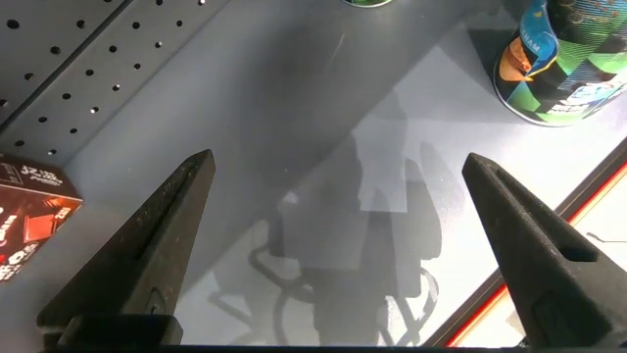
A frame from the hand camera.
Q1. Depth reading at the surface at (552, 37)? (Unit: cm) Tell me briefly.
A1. That's 13.8 centimeters.

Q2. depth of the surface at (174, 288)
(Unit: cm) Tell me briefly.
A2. Estimated at 8.9 centimeters.

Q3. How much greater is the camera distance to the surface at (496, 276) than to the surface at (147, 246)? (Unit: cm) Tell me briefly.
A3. Close to 10.1 centimeters.

